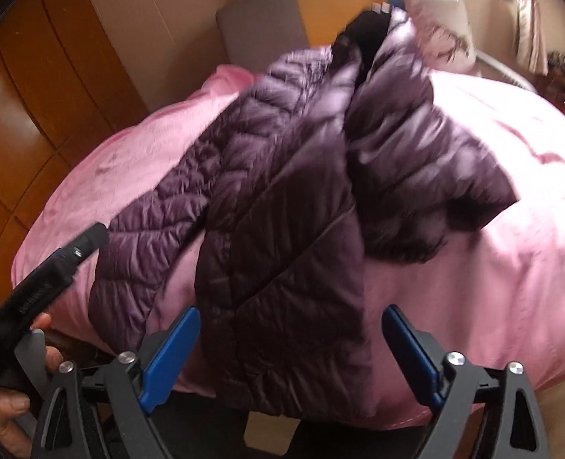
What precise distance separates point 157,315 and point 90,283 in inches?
5.75

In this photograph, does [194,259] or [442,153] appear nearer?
[442,153]

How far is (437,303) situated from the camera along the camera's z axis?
0.135m

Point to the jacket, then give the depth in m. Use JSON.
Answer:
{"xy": [289, 223], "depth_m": 0.128}

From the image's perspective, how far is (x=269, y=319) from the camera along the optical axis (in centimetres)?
13.1

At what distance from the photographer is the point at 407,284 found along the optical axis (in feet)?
0.482

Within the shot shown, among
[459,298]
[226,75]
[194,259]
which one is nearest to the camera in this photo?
[459,298]

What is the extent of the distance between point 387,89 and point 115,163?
2.005 feet

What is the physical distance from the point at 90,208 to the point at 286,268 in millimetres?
476

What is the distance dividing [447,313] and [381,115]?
13.3 centimetres

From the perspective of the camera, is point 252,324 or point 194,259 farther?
point 194,259

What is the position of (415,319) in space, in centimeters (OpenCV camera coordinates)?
(8.8, 5.9, 13.6)

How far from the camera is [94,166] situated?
560mm

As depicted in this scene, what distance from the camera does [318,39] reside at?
0.759 metres

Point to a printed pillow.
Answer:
(436,29)

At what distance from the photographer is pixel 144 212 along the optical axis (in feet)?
0.805

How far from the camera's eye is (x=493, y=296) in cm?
12.1

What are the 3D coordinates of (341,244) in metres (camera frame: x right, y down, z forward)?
(0.028, 0.007, 0.112)

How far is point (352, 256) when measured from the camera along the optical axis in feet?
0.367
